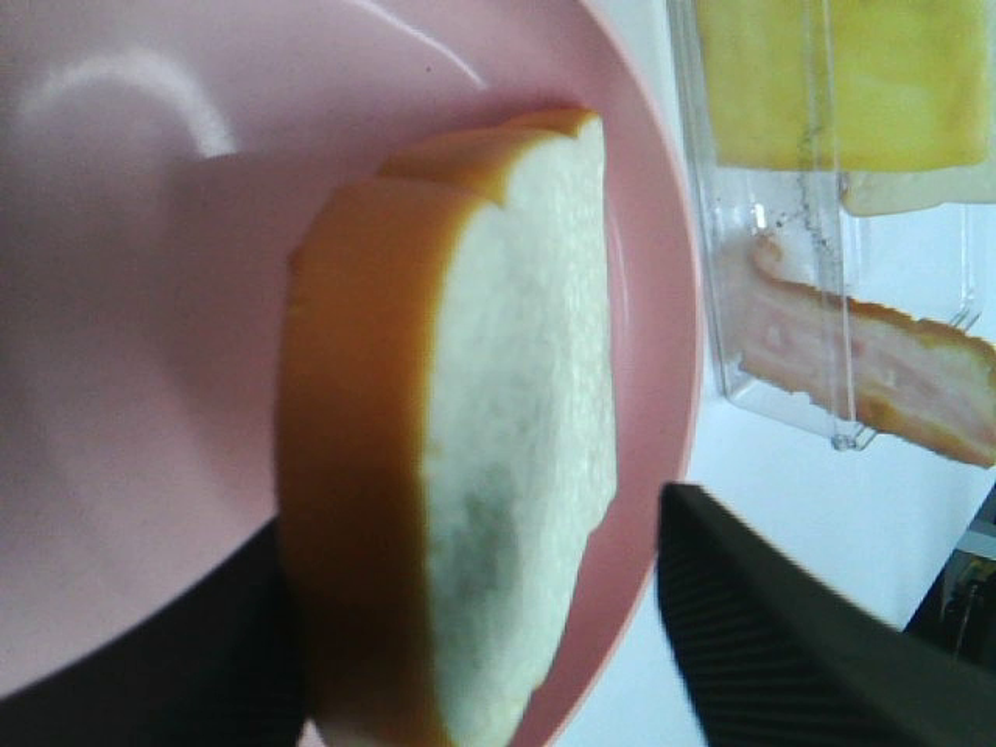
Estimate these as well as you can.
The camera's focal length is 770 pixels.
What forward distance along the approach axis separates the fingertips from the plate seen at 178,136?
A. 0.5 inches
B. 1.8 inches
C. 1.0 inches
B. 1.8 inches
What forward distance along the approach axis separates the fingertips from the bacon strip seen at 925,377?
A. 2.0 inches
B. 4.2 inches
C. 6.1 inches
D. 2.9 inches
B. 4.2 inches
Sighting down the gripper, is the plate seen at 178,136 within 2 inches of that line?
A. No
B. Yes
A. No
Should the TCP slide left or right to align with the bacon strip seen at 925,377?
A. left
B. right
B. right
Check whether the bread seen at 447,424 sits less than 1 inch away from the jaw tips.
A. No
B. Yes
A. No
